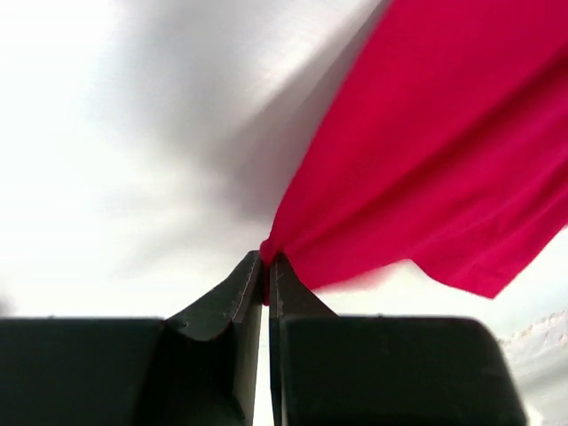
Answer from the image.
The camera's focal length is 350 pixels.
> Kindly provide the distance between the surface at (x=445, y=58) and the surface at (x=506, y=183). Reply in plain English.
I'd say 89 mm.
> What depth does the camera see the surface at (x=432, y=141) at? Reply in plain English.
About 162 mm.
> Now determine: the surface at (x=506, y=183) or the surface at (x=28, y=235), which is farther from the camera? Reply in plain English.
The surface at (x=506, y=183) is farther.
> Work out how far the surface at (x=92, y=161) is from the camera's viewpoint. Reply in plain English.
The surface at (x=92, y=161) sits about 146 mm away.
